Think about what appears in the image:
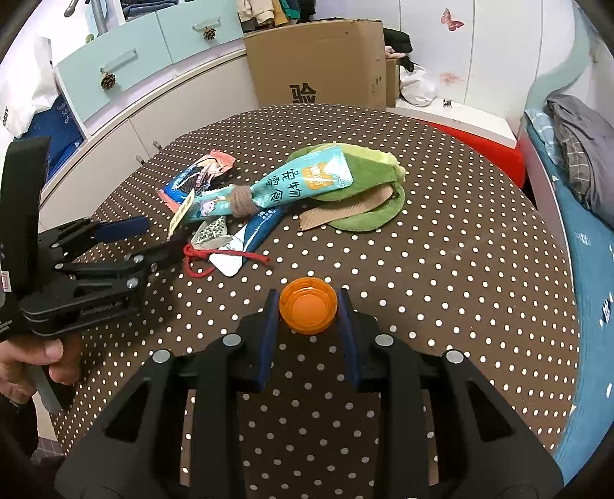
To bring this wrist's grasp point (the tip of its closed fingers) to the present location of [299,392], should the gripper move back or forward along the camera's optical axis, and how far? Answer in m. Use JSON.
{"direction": "back", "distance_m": 0.028}

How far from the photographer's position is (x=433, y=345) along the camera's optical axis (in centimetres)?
10.4

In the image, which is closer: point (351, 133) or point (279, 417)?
point (279, 417)

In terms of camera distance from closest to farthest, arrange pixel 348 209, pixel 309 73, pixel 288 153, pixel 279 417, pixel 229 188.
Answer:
pixel 279 417, pixel 348 209, pixel 229 188, pixel 288 153, pixel 309 73

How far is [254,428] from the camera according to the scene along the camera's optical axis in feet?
0.29

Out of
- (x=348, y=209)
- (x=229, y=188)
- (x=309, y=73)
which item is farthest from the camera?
(x=309, y=73)

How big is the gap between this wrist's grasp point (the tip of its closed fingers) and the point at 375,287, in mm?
38

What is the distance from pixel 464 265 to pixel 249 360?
0.447 feet

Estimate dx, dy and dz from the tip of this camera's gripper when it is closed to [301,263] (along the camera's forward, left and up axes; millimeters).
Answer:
(21, 5, 19)

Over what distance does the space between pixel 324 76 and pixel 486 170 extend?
2.207 ft

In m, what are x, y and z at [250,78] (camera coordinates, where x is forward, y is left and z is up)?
(0.773, 0.230, 0.635)

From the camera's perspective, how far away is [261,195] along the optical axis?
0.16m

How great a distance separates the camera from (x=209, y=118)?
70.2 cm

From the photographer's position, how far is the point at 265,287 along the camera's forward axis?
0.14 metres

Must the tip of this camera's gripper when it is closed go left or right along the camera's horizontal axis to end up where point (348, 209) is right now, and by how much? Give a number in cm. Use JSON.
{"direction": "right", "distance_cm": 2.6}

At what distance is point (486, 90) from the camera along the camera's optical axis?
82.2 centimetres

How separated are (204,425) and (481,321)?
0.14 m

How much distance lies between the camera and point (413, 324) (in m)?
0.11

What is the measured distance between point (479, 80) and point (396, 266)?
139.8 cm

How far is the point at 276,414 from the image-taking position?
3.73 inches

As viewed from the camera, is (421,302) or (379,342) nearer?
(379,342)

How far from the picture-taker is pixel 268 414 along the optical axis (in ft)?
0.31

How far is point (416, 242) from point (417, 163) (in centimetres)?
9.2

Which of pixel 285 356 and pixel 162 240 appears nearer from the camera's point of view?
pixel 285 356

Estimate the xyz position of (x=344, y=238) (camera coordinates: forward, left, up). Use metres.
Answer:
(0.157, -0.024, -0.001)

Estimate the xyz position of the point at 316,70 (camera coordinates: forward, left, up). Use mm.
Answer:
(641, -27, 549)

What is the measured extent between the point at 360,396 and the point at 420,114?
3.860 ft
